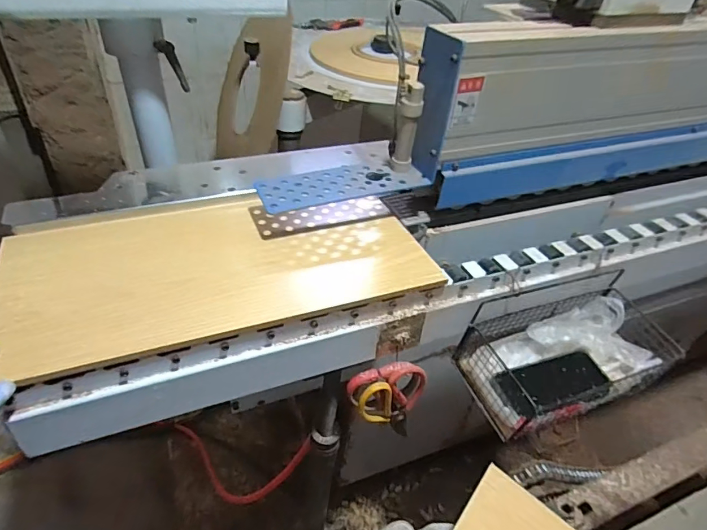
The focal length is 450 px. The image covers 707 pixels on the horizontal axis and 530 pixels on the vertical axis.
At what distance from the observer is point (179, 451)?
121.3 centimetres

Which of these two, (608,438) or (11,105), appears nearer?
(608,438)

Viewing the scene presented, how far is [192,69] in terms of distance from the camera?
1.932 meters

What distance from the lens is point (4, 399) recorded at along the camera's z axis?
366 mm

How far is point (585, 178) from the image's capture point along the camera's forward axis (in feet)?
2.465

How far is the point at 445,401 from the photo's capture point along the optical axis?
1.181 m

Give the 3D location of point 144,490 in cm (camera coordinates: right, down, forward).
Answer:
(-54.9, 59.2, 114.1)

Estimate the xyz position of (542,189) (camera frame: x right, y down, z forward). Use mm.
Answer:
(298, -121, 737)

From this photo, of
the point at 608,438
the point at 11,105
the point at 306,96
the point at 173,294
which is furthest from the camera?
the point at 11,105

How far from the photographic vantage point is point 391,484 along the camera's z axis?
49.00 inches

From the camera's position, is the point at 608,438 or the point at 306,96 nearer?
the point at 306,96

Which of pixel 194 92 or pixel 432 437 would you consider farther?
pixel 194 92

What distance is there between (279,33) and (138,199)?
2.093 feet

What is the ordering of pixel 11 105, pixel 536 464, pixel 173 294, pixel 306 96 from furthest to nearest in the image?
pixel 11 105 → pixel 306 96 → pixel 536 464 → pixel 173 294

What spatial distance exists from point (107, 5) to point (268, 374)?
516mm

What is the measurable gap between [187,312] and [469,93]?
419 millimetres

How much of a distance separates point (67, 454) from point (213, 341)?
101.2 cm

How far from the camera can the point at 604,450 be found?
1.454m

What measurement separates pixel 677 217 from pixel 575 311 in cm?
23.0

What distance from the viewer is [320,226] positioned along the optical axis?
24.04 inches

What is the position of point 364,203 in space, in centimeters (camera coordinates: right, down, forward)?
(1.5, -9.0, 66.4)

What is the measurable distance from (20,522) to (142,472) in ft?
0.923

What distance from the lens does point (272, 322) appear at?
47.5 centimetres
